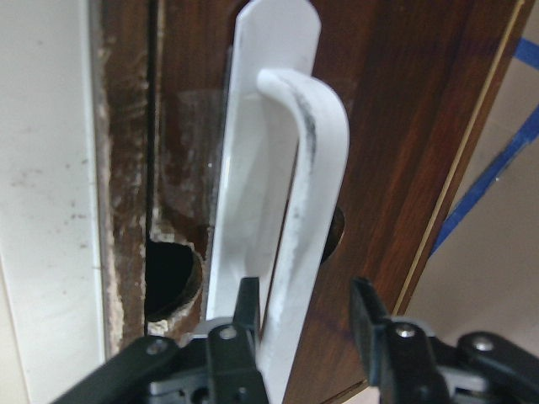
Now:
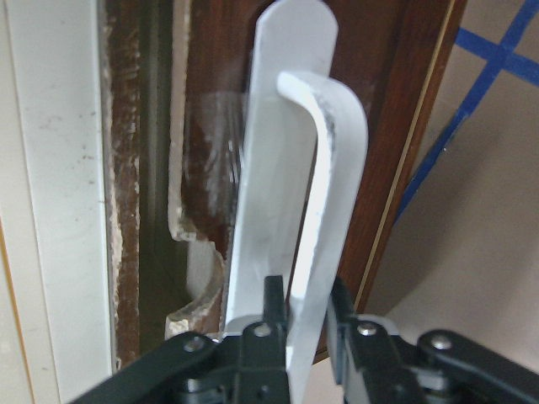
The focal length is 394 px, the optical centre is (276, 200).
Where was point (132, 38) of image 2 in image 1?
[138, 64]
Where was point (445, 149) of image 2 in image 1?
[497, 179]
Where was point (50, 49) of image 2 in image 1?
[23, 80]
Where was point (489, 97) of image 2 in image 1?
out of view
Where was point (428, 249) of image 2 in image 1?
[471, 289]
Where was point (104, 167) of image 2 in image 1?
[100, 227]
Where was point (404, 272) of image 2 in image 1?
[441, 311]
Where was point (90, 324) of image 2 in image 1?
out of view
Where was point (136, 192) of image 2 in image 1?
[142, 256]
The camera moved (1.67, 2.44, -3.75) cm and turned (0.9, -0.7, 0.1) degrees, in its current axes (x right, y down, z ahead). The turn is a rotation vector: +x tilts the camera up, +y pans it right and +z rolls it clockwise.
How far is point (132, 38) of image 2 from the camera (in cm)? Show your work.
In image 1: (138, 64)
Lens distortion: small
Without the rotation = (138, 64) rotated by (-0.9, 0.7, -0.1) degrees = (144, 72)
Disparity in y = 72 - 38 = 34 px
Pixels from centre = 72 - 200 = -128 px
Depth = (focal length * move down - pixels from centre * move ahead) / disparity = (394 * 2.44 - (-128) * (-3.75)) / 34 = (961.36 - 480) / 34 = 481.36 / 34 = 14.2 cm
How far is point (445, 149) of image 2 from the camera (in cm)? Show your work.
In image 1: (497, 179)
Lens distortion: small
Without the rotation = (497, 179) rotated by (-0.9, 0.7, -0.1) degrees = (503, 185)
Disparity in x = 503 - 445 = 58 px
Pixels from centre = 503 - 276 = 227 px
Depth = (focal length * move right - pixels from centre * move ahead) / disparity = (394 * 1.67 - 227 * (-3.75)) / 58 = (657.98 - (-851.25)) / 58 = 1509.23 / 58 = 26.0 cm
